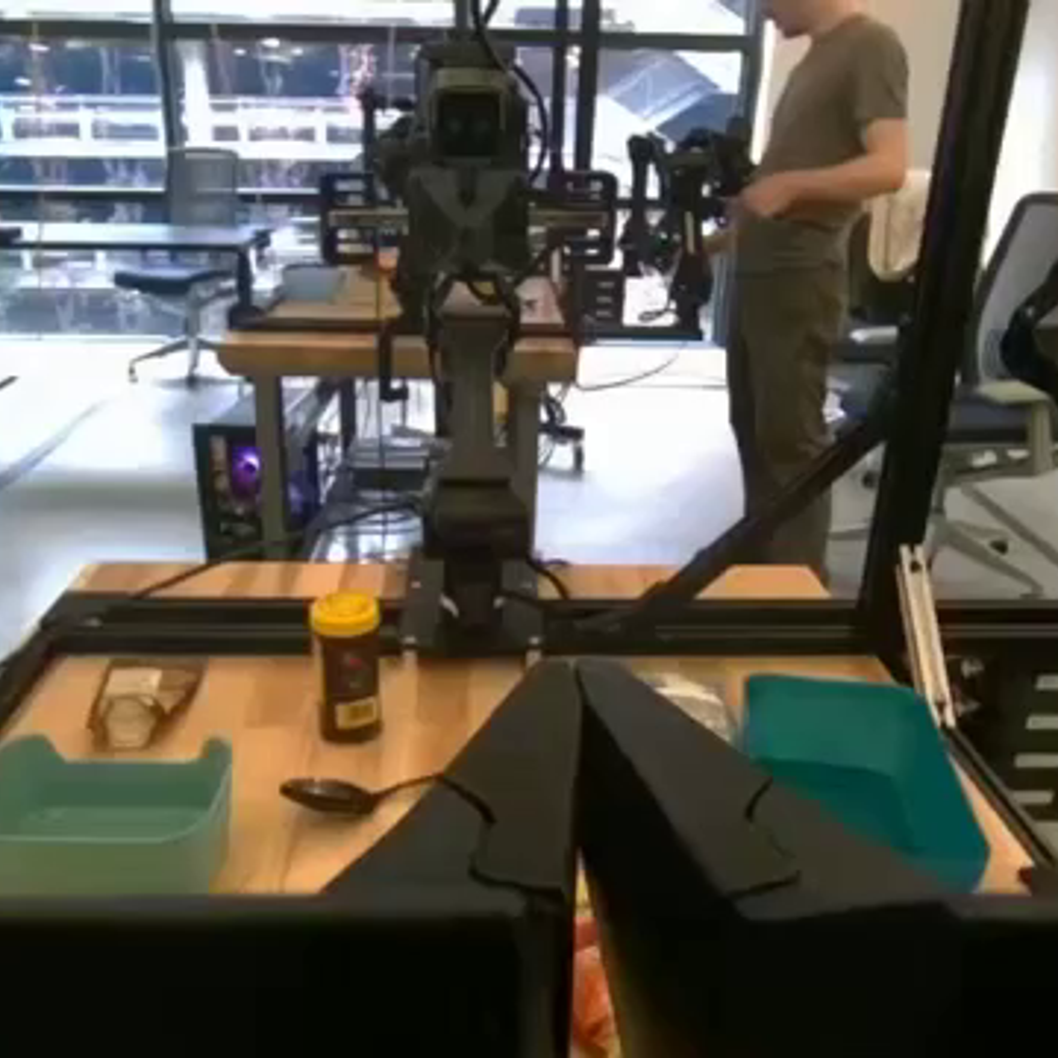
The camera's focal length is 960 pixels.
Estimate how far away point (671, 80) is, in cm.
406.9
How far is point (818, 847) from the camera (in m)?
0.063
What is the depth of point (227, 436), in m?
2.625
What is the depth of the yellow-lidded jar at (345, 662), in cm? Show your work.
Real span ≈ 11.4 cm
Edges: (345, 592), (345, 742)
Span in the image = 742 - 592 = 150 px
Distance = focal length × real span / span in the image = 960 × 11.4 / 150 = 73.0 cm
